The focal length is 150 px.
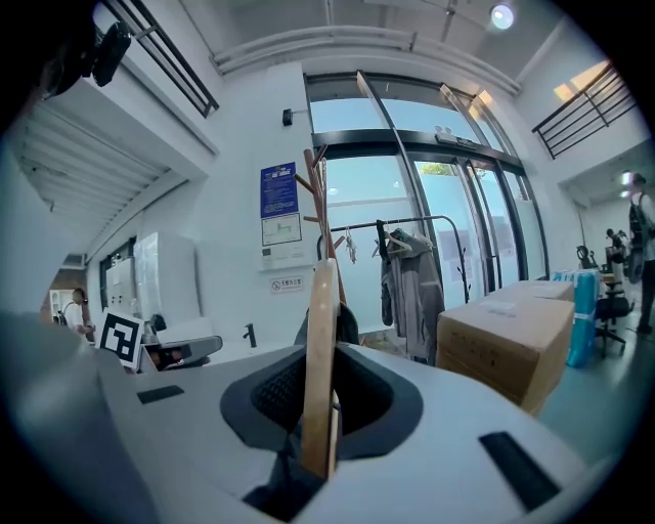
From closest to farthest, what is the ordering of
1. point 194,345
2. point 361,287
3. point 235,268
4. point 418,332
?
point 194,345, point 418,332, point 235,268, point 361,287

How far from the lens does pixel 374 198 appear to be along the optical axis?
144.9cm

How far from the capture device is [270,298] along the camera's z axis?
3.537 ft

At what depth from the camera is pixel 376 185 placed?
146.4 centimetres

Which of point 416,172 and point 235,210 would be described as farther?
point 416,172

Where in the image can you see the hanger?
(319, 329)

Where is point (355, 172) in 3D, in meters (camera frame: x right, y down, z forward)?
(0.299, -0.984, 1.485)

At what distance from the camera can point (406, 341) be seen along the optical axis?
3.139 feet

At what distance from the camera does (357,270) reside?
1319 millimetres

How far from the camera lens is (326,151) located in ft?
4.737

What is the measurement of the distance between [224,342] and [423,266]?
154.3 centimetres

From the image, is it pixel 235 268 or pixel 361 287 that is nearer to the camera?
pixel 235 268

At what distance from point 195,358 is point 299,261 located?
2.964ft

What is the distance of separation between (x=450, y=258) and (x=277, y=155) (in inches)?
75.80

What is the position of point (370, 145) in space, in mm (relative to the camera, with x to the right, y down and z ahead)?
(475, -1303, 1410)

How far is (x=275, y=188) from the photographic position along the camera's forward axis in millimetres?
1092

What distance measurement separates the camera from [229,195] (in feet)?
3.681

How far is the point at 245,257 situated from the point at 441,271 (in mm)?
1809
